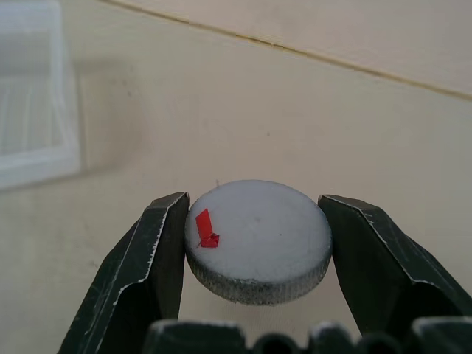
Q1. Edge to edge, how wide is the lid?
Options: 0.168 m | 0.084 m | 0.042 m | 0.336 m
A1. 0.042 m

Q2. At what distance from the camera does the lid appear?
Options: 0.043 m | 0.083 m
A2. 0.083 m

